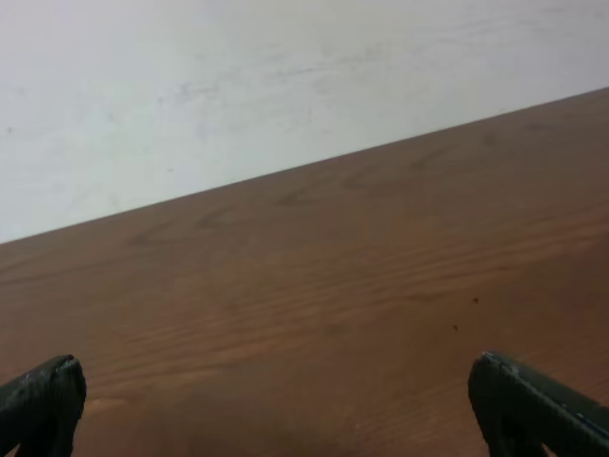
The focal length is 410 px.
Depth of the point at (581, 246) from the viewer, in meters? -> 0.40 m
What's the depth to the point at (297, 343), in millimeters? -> 332 mm
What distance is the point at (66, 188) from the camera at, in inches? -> 21 in
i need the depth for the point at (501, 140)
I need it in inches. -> 25 in
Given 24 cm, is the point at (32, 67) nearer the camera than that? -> No
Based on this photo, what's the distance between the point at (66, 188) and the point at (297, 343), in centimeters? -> 40 cm
